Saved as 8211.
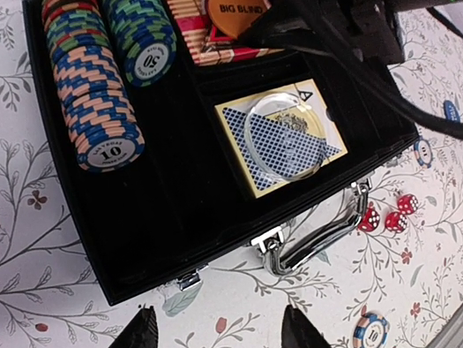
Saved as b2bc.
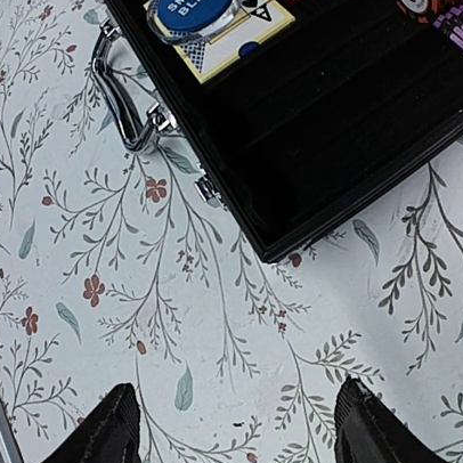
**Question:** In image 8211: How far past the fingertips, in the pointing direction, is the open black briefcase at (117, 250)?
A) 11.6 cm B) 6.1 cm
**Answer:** B) 6.1 cm

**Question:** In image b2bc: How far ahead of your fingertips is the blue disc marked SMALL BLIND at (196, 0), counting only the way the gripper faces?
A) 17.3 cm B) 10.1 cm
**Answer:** A) 17.3 cm

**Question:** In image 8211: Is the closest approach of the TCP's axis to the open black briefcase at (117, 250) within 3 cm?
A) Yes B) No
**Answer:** B) No

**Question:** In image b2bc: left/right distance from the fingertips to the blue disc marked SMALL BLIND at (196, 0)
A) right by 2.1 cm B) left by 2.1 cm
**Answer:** B) left by 2.1 cm

